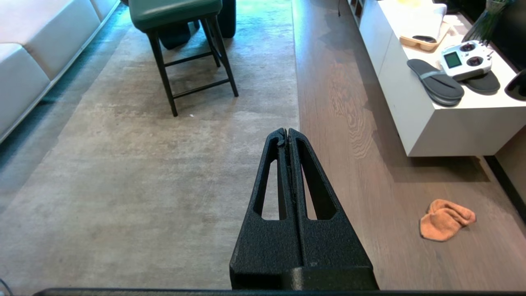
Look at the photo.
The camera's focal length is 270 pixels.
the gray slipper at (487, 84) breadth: 107 mm
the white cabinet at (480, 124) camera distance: 1020 mm
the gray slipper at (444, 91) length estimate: 265 mm
